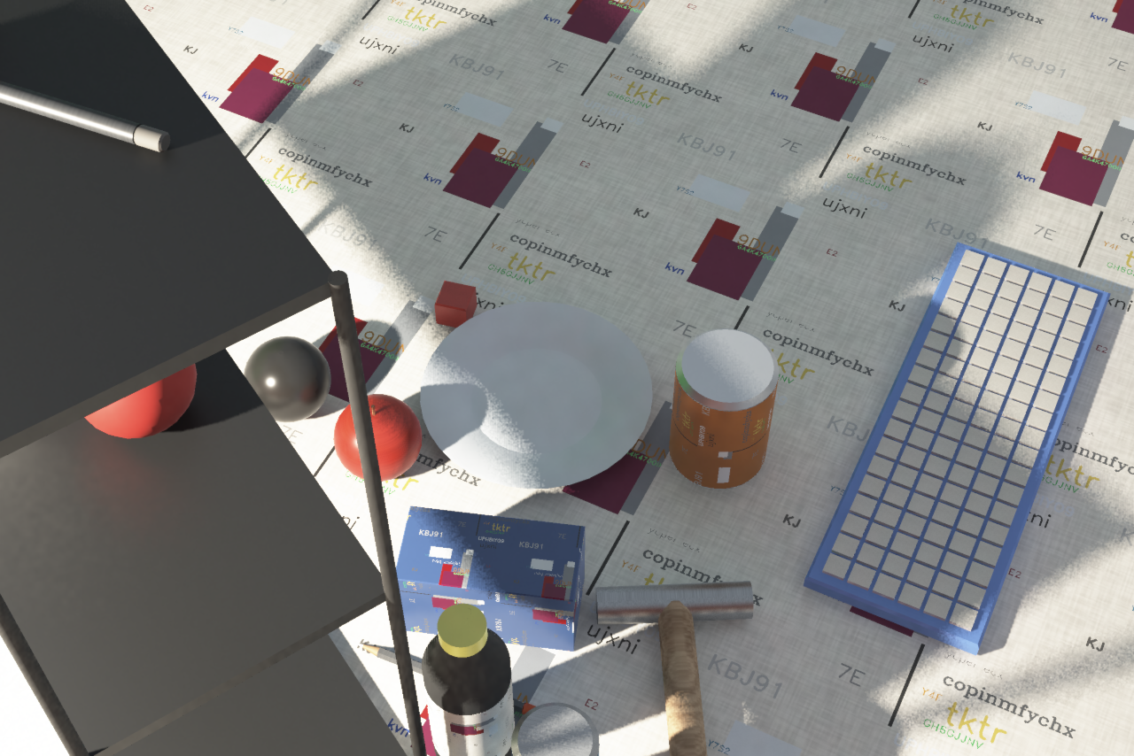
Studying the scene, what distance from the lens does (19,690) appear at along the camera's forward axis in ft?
3.83

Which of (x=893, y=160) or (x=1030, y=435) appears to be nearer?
(x=1030, y=435)

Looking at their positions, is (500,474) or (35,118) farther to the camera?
(500,474)

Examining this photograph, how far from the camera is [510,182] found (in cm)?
145.7

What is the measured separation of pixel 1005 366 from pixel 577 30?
52.9 centimetres

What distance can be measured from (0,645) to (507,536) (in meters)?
0.37

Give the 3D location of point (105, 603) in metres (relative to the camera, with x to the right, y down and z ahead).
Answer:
(-0.249, 0.122, 0.903)

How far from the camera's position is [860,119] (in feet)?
4.93

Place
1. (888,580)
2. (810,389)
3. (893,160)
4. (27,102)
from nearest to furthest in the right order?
(27,102), (888,580), (810,389), (893,160)

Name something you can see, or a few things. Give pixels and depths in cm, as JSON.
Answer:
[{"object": "keyboard", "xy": [959, 449], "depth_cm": 127.1}, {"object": "hammer", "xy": [678, 642], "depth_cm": 116.1}]

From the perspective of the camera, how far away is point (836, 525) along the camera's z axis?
1.23 m

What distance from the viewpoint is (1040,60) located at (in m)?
1.55

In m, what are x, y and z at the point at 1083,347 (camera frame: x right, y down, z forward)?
(0.410, -0.024, 1.330)

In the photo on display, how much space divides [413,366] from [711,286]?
0.842ft

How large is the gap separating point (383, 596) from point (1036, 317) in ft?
2.19

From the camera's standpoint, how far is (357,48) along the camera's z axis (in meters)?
1.56

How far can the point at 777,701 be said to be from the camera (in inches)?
45.74

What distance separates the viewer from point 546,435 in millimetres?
1292
